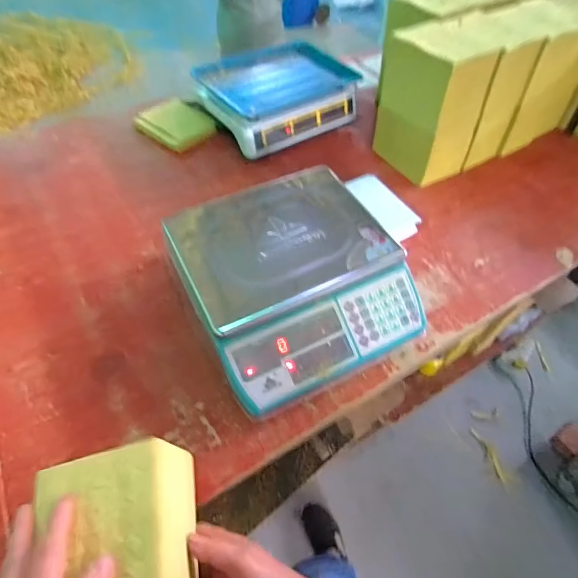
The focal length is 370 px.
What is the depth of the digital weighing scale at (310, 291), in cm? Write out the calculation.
Edges: (252, 187), (342, 377)
Real span ≈ 31.8 cm
Span in pixels = sqrt((342 - 252)^2 + (377 - 187)^2) = 210 px
Distance from the camera = focal length * real span / span in pixels = 370 * 31.8 / 210 = 56.0 cm
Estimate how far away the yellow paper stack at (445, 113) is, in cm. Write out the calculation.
Edges: (466, 20), (413, 182)
Real span ≈ 33.8 cm
Span in pixels = sqrt((466 - 413)^2 + (182 - 20)^2) = 170 px
Distance from the camera = focal length * real span / span in pixels = 370 * 33.8 / 170 = 73.6 cm
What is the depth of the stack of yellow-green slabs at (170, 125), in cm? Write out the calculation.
Edges: (134, 118), (217, 130)
Real span ≈ 19.7 cm
Span in pixels = sqrt((217 - 134)^2 + (130 - 118)^2) = 84 px
Distance from the camera = focal length * real span / span in pixels = 370 * 19.7 / 84 = 86.8 cm
